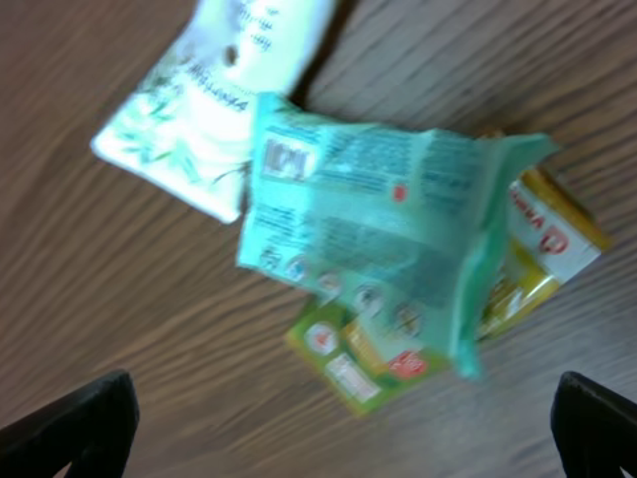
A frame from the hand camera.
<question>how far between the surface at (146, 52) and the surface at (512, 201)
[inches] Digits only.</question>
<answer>8</answer>
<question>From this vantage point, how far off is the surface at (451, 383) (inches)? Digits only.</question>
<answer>9</answer>
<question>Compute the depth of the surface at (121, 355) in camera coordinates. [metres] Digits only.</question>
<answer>0.29</answer>
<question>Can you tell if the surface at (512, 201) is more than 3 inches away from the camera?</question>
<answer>Yep.</answer>
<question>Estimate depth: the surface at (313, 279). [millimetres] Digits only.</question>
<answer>190</answer>
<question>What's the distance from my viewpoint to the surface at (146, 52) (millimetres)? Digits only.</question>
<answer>224</answer>
